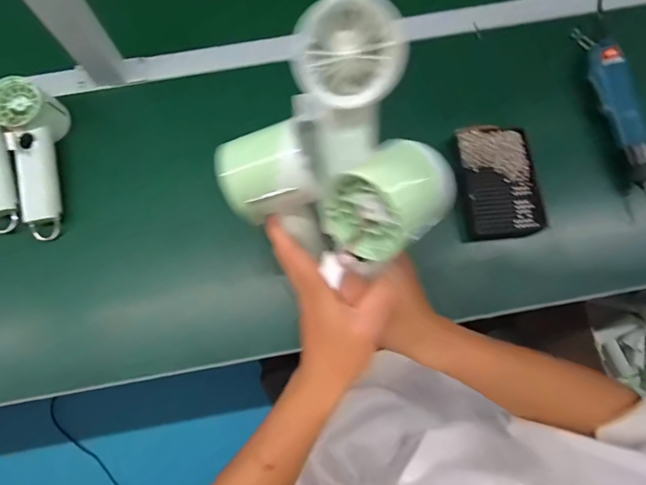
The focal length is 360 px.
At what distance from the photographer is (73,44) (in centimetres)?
42.4

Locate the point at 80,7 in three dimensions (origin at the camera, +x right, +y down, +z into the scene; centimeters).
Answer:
(-28.6, -27.6, 40.9)

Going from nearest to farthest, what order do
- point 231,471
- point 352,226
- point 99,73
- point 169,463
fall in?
point 352,226 < point 231,471 < point 99,73 < point 169,463

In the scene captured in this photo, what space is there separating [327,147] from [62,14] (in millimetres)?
376

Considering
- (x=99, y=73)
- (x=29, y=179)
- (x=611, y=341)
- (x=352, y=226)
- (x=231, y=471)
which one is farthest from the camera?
(x=611, y=341)

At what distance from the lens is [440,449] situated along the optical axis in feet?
1.136

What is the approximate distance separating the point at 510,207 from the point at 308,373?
1.065 feet

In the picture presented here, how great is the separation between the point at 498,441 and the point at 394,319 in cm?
20.4

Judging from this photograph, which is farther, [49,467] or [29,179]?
[49,467]

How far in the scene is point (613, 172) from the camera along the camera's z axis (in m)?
0.494

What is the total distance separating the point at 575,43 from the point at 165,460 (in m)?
1.279

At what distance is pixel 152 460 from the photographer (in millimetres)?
997

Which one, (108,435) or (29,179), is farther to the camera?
(108,435)

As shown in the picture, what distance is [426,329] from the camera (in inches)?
12.66

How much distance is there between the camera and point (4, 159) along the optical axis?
0.437 m

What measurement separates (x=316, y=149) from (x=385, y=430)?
0.335 metres

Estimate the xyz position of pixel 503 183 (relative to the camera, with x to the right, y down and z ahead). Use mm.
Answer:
(226, -74, 470)

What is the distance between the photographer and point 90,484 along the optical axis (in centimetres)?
100.5

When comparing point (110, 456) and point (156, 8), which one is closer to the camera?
point (156, 8)

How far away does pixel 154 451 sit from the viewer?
1.000 metres

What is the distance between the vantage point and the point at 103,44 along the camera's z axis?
17.74 inches

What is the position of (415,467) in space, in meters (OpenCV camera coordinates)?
(0.080, 0.197, 0.322)

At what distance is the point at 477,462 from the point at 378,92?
32.5cm
